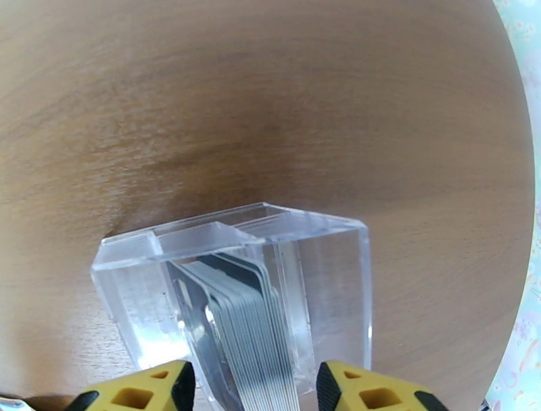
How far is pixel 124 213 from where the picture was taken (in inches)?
5.38

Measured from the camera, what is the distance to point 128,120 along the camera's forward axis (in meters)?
0.13

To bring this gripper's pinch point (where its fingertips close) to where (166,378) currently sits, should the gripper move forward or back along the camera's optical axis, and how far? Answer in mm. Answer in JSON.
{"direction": "back", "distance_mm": 17}

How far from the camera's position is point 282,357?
0.09 meters

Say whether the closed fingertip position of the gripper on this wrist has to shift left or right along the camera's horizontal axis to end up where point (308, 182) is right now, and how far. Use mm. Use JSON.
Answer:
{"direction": "right", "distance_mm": 20}

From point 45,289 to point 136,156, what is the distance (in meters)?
0.11

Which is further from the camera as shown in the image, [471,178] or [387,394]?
[471,178]

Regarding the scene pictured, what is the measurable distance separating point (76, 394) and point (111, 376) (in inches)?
2.09

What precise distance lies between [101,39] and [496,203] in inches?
11.69

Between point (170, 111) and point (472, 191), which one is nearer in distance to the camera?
point (170, 111)

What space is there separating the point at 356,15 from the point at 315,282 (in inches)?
6.43

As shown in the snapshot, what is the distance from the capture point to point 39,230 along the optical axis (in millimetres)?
131

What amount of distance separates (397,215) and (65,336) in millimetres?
230

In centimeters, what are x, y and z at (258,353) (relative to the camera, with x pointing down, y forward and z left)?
(4.4, 9.1, 0.2)

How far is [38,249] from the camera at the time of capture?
0.435 feet

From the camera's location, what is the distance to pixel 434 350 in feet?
0.60

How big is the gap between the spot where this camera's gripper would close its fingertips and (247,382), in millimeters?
12

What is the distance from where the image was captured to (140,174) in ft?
0.44

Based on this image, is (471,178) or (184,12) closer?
(184,12)

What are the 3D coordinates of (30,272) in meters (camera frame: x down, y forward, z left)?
(0.031, 0.134, 0.154)

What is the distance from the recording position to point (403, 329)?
0.17 meters

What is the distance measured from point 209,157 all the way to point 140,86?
0.06m

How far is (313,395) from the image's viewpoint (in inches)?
6.95

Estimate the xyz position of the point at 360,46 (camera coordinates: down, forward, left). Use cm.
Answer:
(-10.3, 13.3, -5.5)

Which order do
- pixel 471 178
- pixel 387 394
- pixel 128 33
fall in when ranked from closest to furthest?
pixel 387 394 → pixel 128 33 → pixel 471 178

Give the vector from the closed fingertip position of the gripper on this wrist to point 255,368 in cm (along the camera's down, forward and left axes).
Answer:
(0.1, 0.1, 0.5)

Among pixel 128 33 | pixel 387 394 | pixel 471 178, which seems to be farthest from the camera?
pixel 471 178
